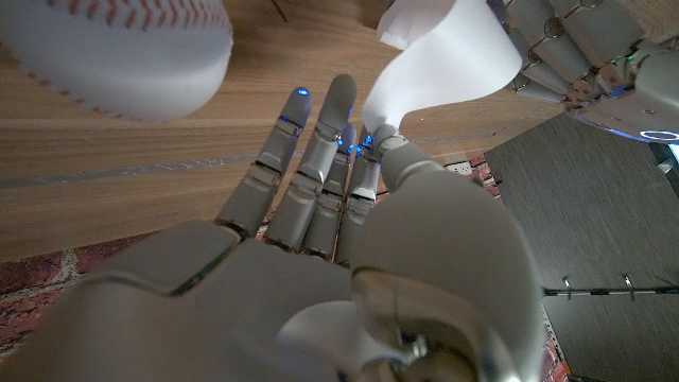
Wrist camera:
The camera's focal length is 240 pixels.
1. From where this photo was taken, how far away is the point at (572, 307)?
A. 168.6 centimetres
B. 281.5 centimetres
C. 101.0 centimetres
A
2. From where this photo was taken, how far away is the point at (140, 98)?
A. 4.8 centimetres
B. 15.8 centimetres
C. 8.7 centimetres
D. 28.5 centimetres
C
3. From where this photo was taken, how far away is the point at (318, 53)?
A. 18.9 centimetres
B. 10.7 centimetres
A
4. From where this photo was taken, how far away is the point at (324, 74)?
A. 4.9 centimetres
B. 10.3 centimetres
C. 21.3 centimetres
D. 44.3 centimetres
C
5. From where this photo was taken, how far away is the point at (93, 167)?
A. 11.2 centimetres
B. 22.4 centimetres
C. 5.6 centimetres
B
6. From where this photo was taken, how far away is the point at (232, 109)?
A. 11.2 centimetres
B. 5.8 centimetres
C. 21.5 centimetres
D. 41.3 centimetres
C
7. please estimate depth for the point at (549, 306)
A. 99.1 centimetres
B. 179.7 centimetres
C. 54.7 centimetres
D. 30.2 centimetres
B
